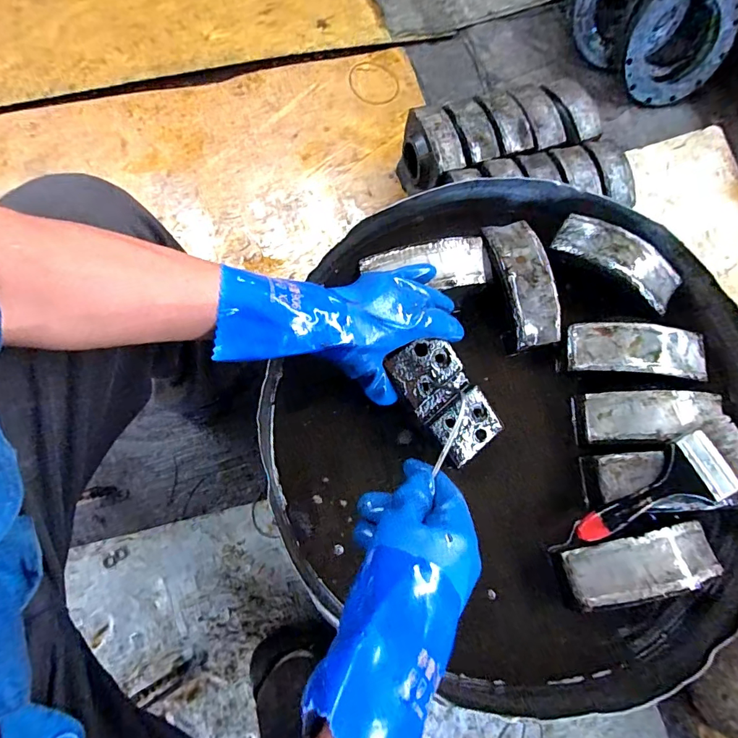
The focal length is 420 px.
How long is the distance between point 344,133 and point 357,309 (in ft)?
2.64

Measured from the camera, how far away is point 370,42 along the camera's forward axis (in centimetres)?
106.8

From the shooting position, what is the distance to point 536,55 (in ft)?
3.54

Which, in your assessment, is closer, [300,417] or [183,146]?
[300,417]

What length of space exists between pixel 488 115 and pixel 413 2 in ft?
1.81

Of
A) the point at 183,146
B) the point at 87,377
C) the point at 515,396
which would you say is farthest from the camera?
the point at 183,146

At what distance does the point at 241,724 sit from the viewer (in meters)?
0.69

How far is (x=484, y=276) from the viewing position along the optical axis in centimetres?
51.0

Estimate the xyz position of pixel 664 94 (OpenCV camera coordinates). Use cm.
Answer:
(72.1, -67.0, 103.0)

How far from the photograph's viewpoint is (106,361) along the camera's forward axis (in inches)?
15.62

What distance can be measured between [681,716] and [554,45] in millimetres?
1472

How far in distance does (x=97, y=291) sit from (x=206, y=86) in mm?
958

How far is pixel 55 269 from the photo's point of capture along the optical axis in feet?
0.92

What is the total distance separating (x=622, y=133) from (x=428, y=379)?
3.276 ft

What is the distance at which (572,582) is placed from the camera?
1.437ft

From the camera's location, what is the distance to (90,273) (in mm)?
294

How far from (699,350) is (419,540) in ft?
1.40

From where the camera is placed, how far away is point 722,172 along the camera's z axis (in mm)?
997

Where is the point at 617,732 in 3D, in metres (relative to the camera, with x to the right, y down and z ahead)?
(0.429, 0.628, 0.730)

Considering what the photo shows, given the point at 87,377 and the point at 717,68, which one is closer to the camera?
the point at 87,377

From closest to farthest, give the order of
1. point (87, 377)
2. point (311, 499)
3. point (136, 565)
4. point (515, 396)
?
1. point (87, 377)
2. point (311, 499)
3. point (515, 396)
4. point (136, 565)

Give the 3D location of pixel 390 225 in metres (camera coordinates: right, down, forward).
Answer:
(0.027, -0.183, 0.538)
